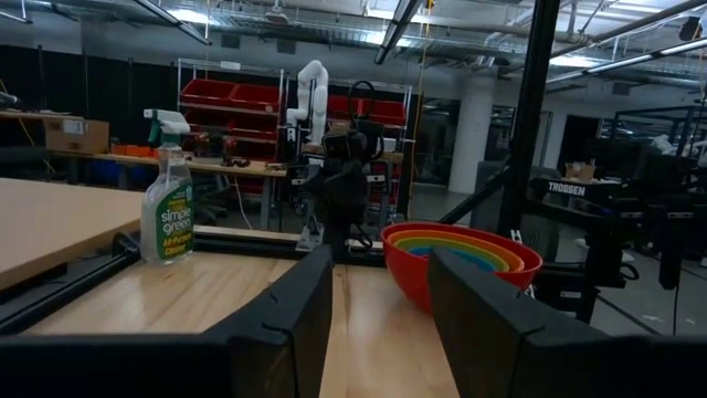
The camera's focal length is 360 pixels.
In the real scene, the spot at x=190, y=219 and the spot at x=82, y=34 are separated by 5.51 m, point to point.
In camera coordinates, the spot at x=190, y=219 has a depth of 0.68 m.
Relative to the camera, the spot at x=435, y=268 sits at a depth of 0.10 m.
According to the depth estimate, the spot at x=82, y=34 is 4.58 m from the camera.
